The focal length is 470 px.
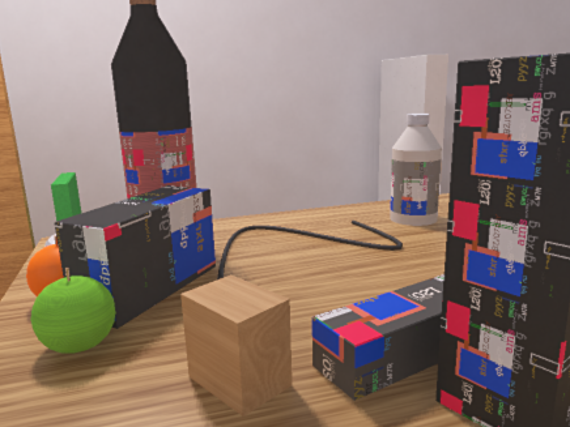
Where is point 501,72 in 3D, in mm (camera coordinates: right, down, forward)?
(106, -69, 238)

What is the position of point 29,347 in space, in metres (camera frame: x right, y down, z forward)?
(-0.212, 0.112, 0.379)

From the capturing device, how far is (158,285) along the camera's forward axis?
45.2cm

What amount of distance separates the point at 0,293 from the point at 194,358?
170.9 centimetres

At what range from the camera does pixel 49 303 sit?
1.136ft

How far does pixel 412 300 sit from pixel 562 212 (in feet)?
0.489

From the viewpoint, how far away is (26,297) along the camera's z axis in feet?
1.558

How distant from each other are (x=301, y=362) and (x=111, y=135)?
251.9cm

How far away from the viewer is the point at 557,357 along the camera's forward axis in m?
0.244

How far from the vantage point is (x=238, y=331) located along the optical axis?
28.1 cm

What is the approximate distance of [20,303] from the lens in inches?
18.13

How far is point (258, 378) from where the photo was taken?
301 mm

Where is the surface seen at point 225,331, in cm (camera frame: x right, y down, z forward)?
(-3.7, 7.3, 29.0)

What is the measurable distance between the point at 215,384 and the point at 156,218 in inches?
7.24

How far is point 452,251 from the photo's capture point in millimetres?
278

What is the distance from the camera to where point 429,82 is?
2.756m

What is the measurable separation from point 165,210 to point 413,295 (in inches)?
9.45
